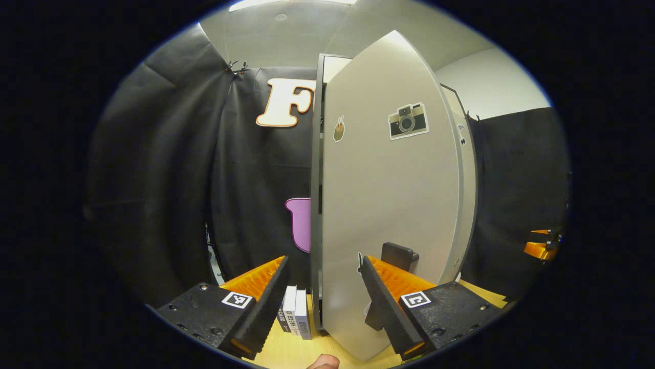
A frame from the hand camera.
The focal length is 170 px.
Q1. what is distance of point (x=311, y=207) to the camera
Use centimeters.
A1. 30.4 centimeters

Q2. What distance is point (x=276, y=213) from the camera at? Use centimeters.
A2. 64.8 centimeters

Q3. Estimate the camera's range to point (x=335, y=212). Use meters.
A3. 0.265 meters

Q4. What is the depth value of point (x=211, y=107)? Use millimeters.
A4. 464 millimeters

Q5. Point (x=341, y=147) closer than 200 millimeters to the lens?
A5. no

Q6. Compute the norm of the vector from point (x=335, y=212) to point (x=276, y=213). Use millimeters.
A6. 450 millimeters

